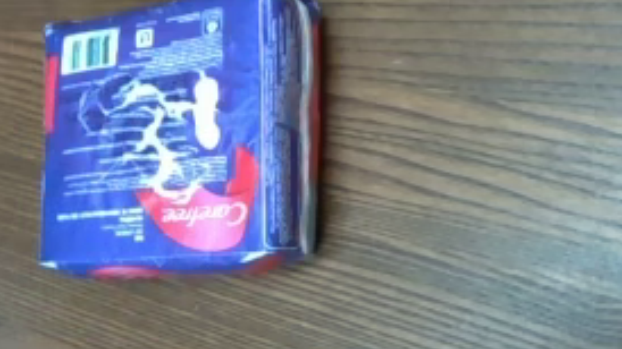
Question: Of the two upright gridlines in a rule-of-thirds overlay, which one, left or right, is closer to the small barcode located at x=91, y=46?
Answer: Left

Question: Would turning the camera to the right make the box located at x=182, y=105 drift toward the edge of the frame?
Answer: Yes

